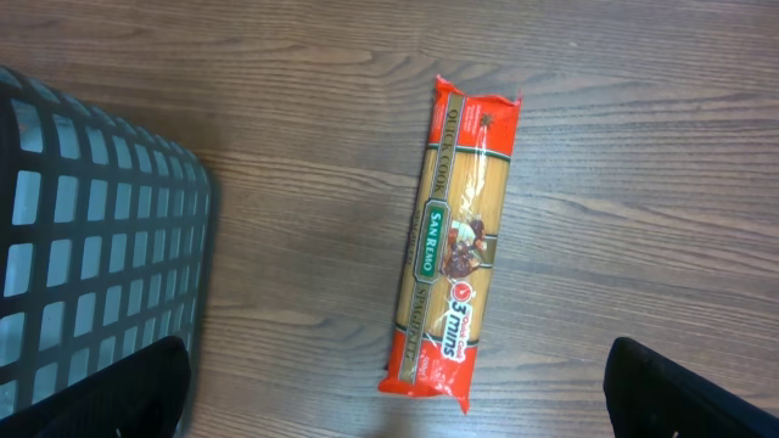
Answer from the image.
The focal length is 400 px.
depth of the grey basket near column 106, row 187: 9.7 inches
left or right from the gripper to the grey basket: left
